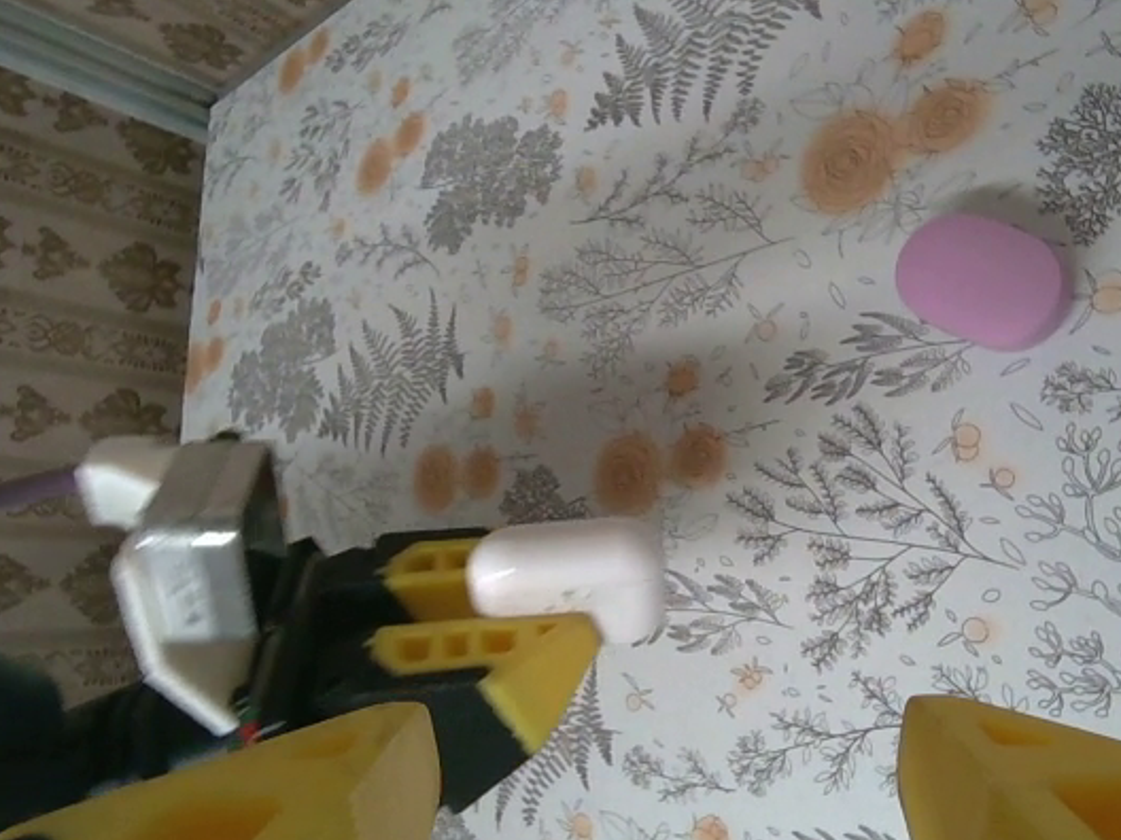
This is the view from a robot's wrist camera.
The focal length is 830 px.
Measure the pink oval pebble for me, longest side. Tell me briefly.
It's about 60 mm long.
What is the distance between the camera and the pink oval pebble? Tell me briefly.
Estimated at 283 mm.
how wide is the pink oval pebble, more than 20 mm?
yes
